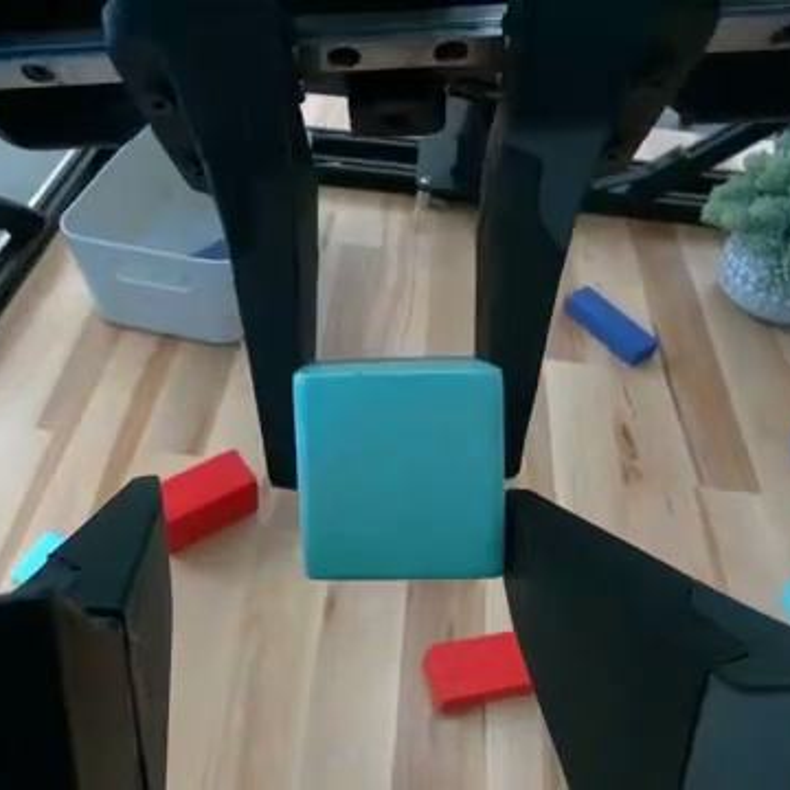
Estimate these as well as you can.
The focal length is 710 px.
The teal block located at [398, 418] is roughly 2.8 centimetres across.
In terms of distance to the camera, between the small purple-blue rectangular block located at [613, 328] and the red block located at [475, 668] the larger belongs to the small purple-blue rectangular block.
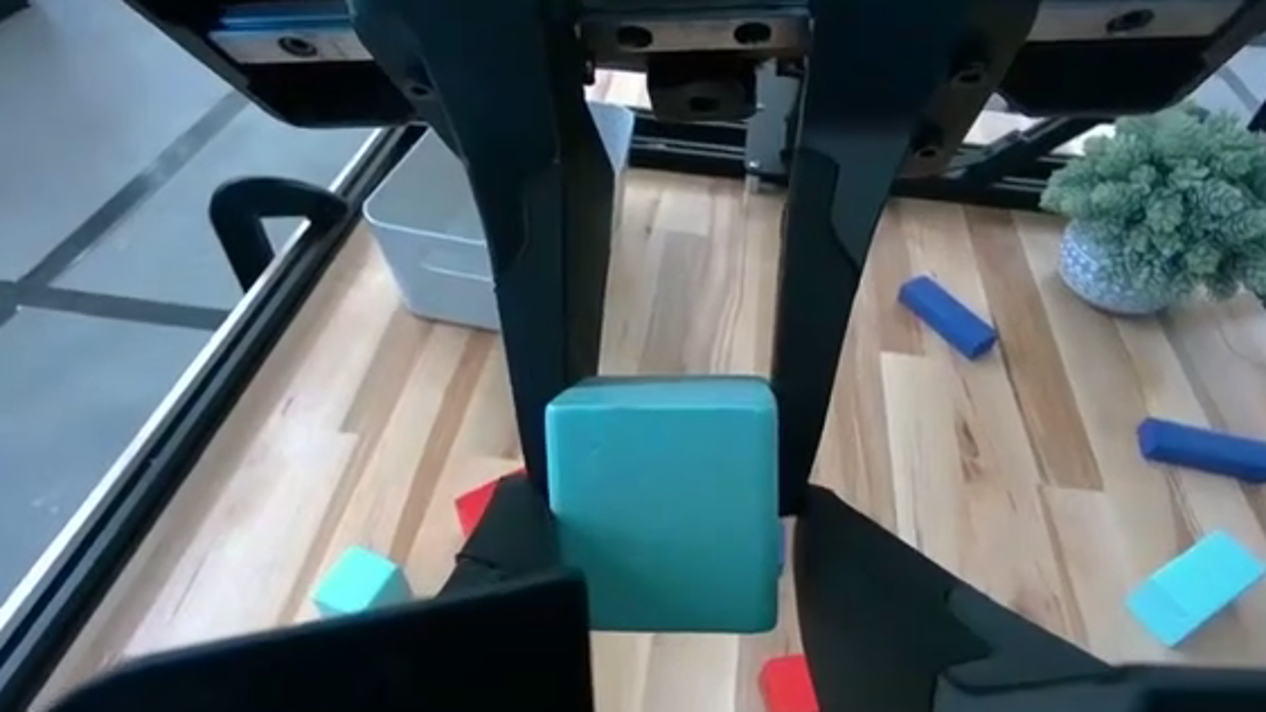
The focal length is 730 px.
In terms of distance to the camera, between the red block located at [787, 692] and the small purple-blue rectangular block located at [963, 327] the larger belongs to the small purple-blue rectangular block.
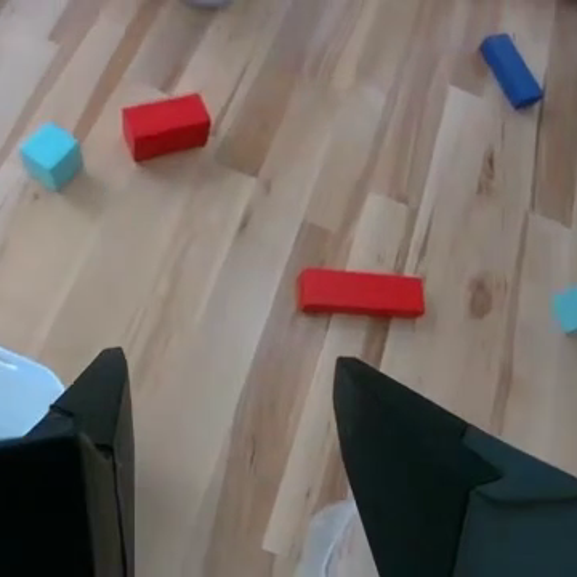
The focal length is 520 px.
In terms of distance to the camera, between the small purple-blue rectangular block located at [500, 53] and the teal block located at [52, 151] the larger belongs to the small purple-blue rectangular block.
